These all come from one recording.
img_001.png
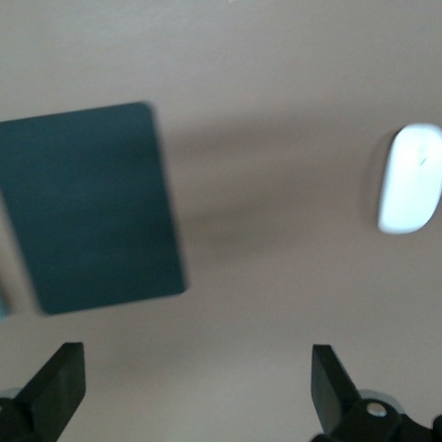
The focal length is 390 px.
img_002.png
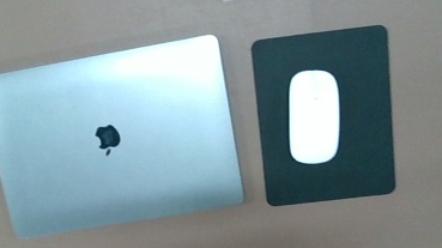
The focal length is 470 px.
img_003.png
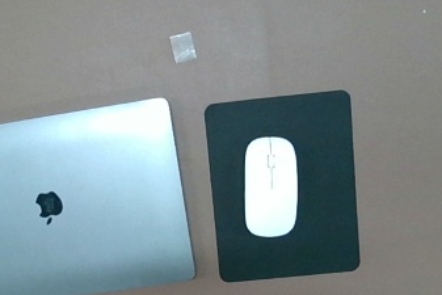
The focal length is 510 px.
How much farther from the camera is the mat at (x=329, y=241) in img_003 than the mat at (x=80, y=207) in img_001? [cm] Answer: 20
